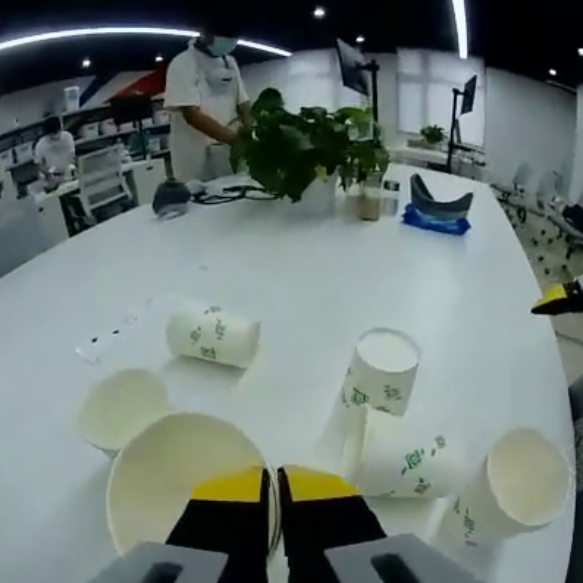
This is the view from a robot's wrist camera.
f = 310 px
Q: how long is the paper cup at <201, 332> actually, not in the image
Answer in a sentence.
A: Measured end to end, the paper cup at <201, 332> is approximately 10 cm.
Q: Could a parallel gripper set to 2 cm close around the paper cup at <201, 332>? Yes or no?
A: no
